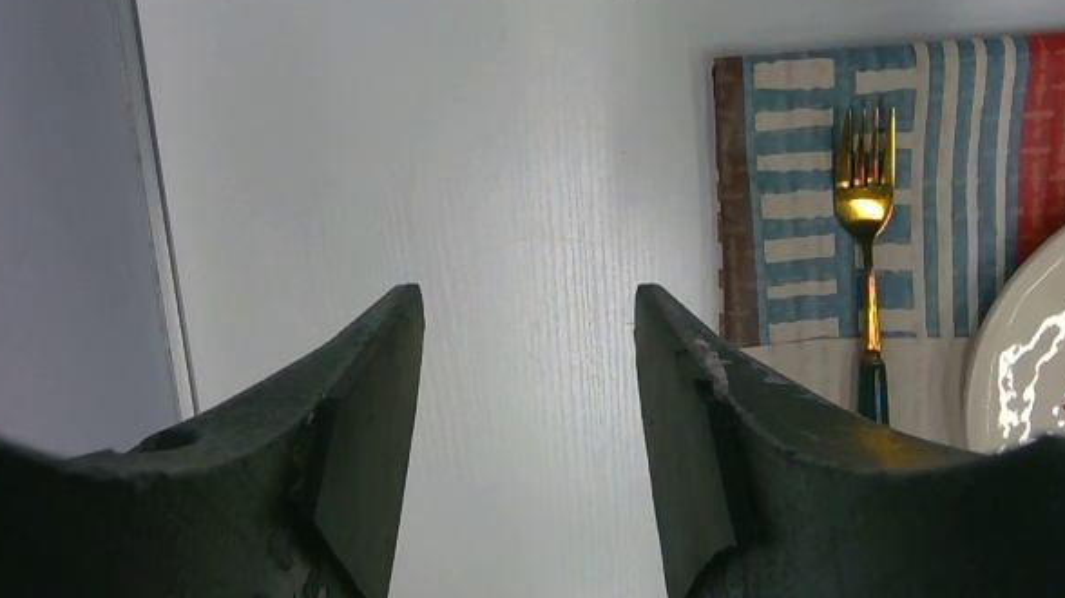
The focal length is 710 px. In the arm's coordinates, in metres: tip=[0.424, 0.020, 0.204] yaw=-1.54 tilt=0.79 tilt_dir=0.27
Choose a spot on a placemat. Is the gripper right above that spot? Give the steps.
Placemat: pixel (1002, 115)
Where the gripper would land: (620, 203)
Gap right in the image ≈ 0.155 m
Gap up in the image ≈ 0.040 m
Image right, in the arm's axes = (cos(yaw), sin(yaw)) = (cos(-1.54), sin(-1.54)) = (0.031, -1.000)
Image up, in the arm's axes = (-sin(yaw), cos(yaw)) = (1.000, 0.031)
Move = gap right × image right + gap up × image up = 0.155 × (0.031, -1.000) + 0.040 × (1.000, 0.031) = (0.045, -0.154) m
Target = tip + move = (0.424, 0.020) + (0.045, -0.154) = (0.469, -0.134) m
Distance to move = √(0.045² + (-0.154)²) = 0.160 m
Lined up (within 0.02 m)? 0.160 ≥ 0.02, so no
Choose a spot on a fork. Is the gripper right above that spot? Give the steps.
Fork: pixel (864, 165)
Where the gripper would land: (620, 203)
Gap right in the image ≈ 0.104 m
Gap up in the image ≈ 0.019 m
Image right, in the arm's axes = (cos(yaw), sin(yaw)) = (cos(-1.54), sin(-1.54)) = (0.031, -1.000)
Image up, in the arm's axes = (-sin(yaw), cos(yaw)) = (1.000, 0.031)
Move = gap right × image right + gap up × image up = 0.104 × (0.031, -1.000) + 0.019 × (1.000, 0.031) = (0.022, -0.103) m
Target = tip + move = (0.424, 0.020) + (0.022, -0.103) = (0.446, -0.083) m
Distance to move = √(0.022² + (-0.103)²) = 0.105 m
Lined up (within 0.02 m)? 0.105 ≥ 0.02, so no
